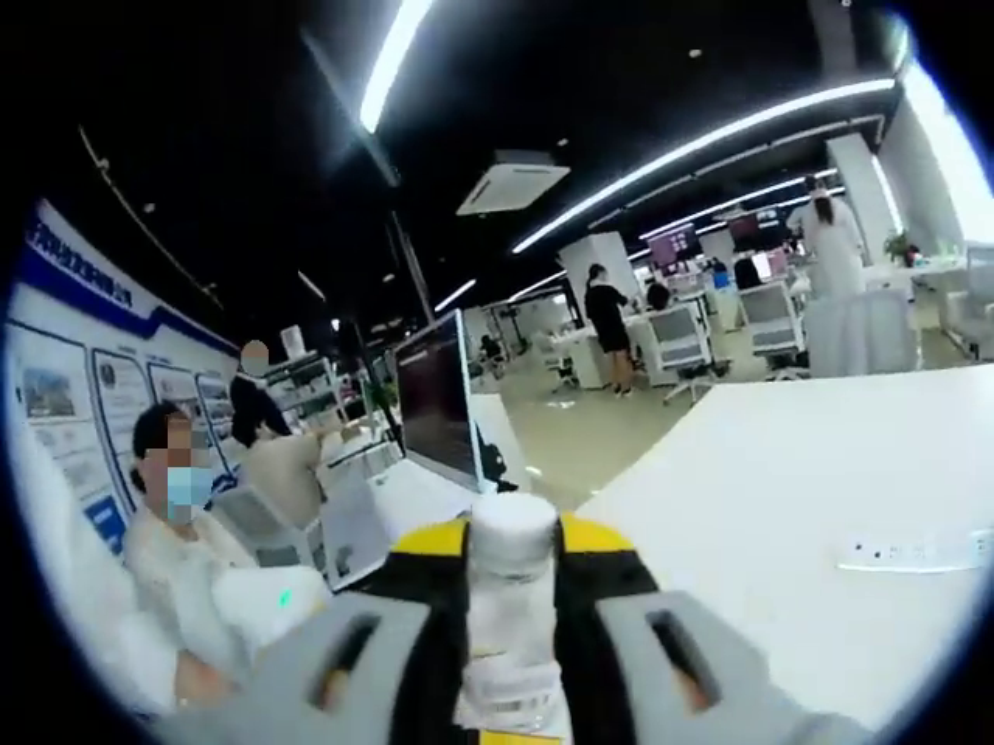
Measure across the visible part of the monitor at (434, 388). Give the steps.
Physical size ≈ 24.0 cm
Endpoints: (426, 328), (446, 476)
Apparent size = sqrt((446 - 426)^2 + (476 - 328)^2) = 149 px
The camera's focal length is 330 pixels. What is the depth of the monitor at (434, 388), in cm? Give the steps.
Depth = focal length * physical size / apparent size = 330 * 24.0 / 149 = 53.2 cm
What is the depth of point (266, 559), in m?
1.048
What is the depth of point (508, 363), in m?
5.408
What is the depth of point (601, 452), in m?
2.435
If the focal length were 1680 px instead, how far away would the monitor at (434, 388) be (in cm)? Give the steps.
Depth = focal length * physical size / apparent size = 1680 * 24.0 / 149 = 270.6 cm
